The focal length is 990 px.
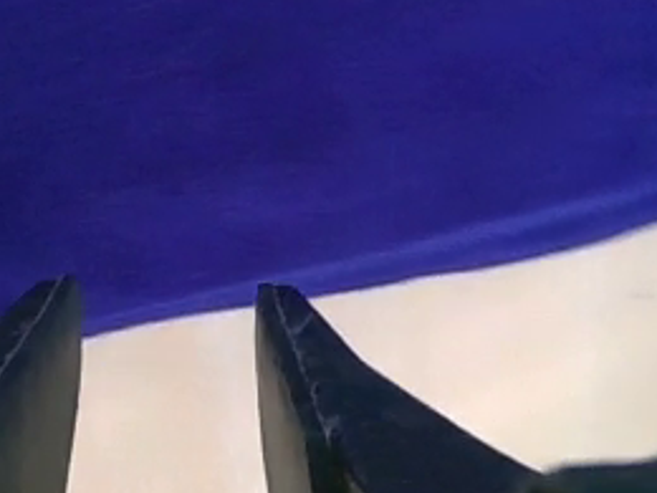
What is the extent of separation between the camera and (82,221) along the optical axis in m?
0.173

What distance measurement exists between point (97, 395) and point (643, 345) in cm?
14.4

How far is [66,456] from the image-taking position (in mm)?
147

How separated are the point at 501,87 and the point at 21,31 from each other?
3.78 inches

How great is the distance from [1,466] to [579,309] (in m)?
0.177

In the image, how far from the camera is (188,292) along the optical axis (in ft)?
0.629

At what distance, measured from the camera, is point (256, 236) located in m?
0.192

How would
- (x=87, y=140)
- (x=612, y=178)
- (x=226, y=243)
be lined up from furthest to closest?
(x=612, y=178)
(x=226, y=243)
(x=87, y=140)

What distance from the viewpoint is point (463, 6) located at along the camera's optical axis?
7.38 inches

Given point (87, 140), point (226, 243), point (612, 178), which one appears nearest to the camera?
point (87, 140)

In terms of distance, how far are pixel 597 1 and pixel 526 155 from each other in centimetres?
3.4

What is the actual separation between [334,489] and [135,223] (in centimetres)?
10.8

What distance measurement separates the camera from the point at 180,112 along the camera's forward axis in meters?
0.171

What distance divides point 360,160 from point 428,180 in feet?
0.059

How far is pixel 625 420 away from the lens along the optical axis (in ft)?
0.909

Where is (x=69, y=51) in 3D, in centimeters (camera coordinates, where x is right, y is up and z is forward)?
(-4.3, 3.2, 15.7)

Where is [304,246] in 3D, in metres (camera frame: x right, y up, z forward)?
(-0.005, 0.000, 0.199)

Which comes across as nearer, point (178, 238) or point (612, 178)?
point (178, 238)

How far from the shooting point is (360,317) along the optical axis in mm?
217

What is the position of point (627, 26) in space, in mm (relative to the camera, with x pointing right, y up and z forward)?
(60, 45, 207)

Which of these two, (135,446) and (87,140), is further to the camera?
(135,446)

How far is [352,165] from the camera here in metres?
0.193
